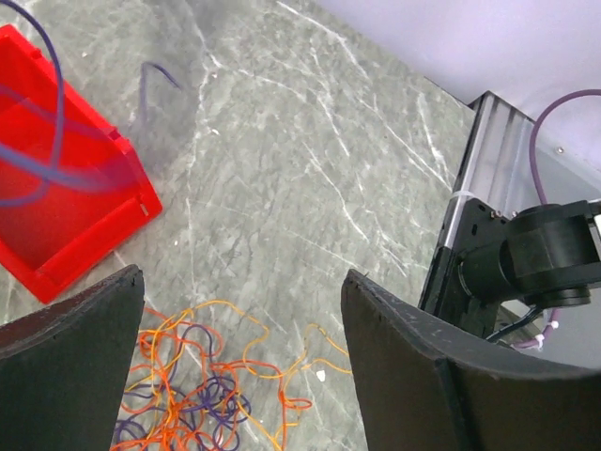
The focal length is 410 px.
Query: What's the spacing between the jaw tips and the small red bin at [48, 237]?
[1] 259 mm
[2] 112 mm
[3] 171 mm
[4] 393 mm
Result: 1
